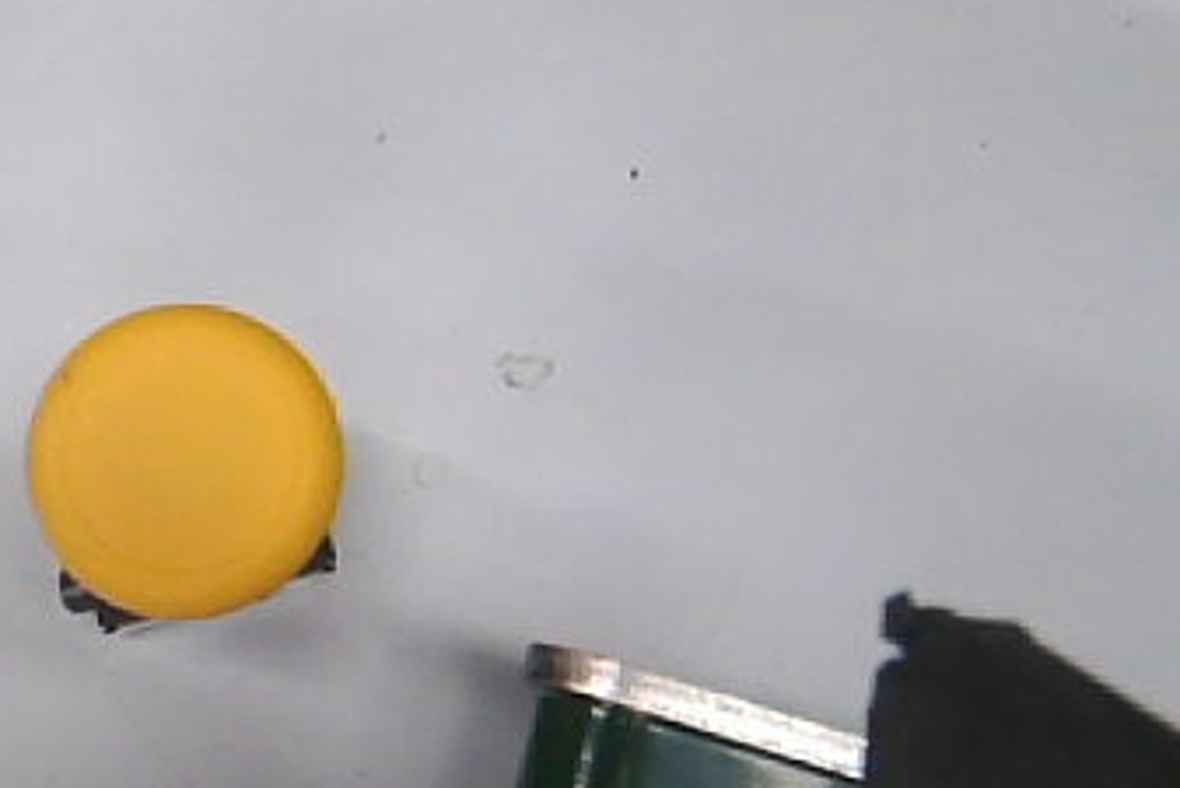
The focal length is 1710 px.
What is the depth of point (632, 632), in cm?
27.9
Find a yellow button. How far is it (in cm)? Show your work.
Pixel: (187, 450)
Edge pixels: (29, 462), (341, 462)
Apparent size = 341 - 29 = 312 px
Physical size ≈ 3.7 cm
Depth = focal length * physical size / apparent size = 1710 * 3.7 / 312 = 20.3 cm
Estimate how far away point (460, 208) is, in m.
0.293
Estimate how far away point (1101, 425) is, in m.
0.292
